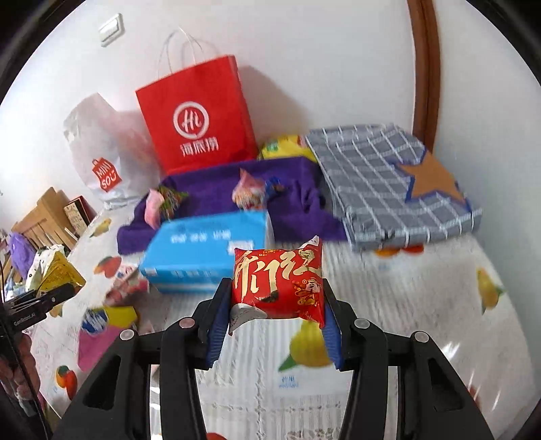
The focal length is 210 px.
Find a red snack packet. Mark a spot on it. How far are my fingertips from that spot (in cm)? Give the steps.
Where the fingertips would meet: at (276, 287), depth ≈ 12.9 cm
Red snack packet: at (275, 283), depth ≈ 9.7 cm
Forward = object depth − fingertip depth = 9.7 − 12.9 = -3.2 cm
Right of the fingertips ≈ -0.1 cm
Down from the fingertips ≈ -1.1 cm
Distance = √(forward² + right² + down²) = √((-3.2)² + (-0.1)² + (-1.1)²) = 3.4 cm
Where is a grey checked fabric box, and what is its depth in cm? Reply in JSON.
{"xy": [357, 158], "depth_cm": 38.2}
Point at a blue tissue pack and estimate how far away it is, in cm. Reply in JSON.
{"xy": [190, 253], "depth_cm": 21.1}
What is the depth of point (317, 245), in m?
0.113
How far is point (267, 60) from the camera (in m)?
0.365
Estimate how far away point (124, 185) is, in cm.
42.5
